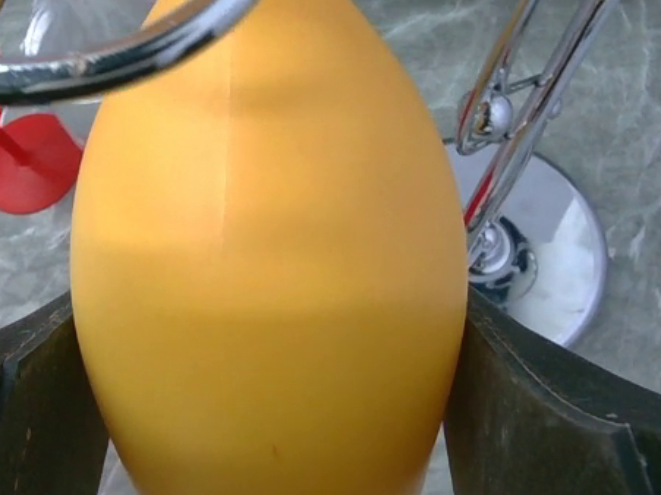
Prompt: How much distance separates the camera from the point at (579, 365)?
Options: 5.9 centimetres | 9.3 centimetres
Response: 9.3 centimetres

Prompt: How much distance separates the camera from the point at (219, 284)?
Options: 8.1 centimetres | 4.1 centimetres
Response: 8.1 centimetres

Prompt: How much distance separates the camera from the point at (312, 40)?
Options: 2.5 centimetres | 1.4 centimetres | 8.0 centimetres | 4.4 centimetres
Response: 8.0 centimetres

